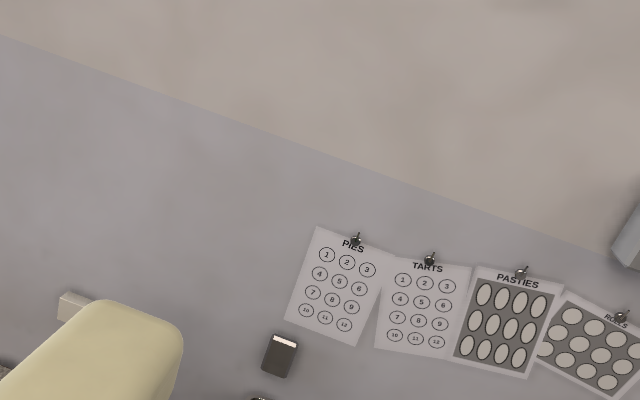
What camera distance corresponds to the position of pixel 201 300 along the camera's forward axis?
1.368 m

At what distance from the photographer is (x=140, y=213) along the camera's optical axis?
1305 millimetres

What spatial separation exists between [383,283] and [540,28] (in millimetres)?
681

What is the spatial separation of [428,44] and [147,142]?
0.717m

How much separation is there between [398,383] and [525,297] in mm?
422

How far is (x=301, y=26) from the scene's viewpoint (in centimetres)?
107.1

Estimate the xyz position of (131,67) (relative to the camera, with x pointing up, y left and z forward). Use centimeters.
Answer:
(31.7, 45.2, 117.0)

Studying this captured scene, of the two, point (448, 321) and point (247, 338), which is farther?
point (247, 338)

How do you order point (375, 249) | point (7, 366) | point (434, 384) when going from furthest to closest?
point (7, 366)
point (434, 384)
point (375, 249)

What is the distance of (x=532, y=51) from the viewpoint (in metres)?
1.010

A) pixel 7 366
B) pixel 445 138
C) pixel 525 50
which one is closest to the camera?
pixel 525 50

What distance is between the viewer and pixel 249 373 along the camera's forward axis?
1.428 metres

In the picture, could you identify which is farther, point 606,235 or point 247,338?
point 247,338

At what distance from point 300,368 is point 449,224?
60.0 cm

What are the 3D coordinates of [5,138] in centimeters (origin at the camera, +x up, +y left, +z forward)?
(16.3, 83.5, 129.7)

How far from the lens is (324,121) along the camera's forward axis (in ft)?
3.723

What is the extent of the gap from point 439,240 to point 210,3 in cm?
76.3

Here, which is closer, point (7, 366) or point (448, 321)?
point (448, 321)

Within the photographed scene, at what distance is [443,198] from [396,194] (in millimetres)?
110

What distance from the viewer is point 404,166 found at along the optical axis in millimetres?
1139

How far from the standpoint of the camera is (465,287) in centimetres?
121.5

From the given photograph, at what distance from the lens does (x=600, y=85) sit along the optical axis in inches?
39.79

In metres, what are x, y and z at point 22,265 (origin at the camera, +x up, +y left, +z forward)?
(-0.192, 0.874, 1.434)
